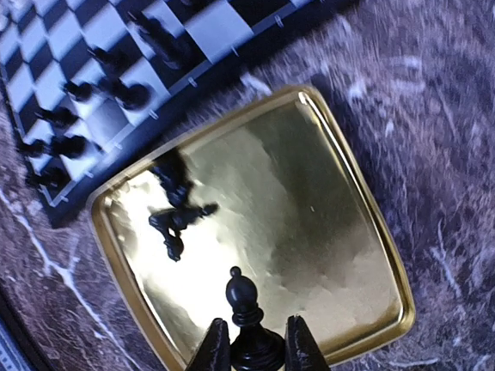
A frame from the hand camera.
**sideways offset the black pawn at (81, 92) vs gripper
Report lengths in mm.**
left by 122 millimeters

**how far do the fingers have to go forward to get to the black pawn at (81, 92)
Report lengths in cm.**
12.1 centimeters

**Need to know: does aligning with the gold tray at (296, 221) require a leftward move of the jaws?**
no

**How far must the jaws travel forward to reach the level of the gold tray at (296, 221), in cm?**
8.6 centimeters

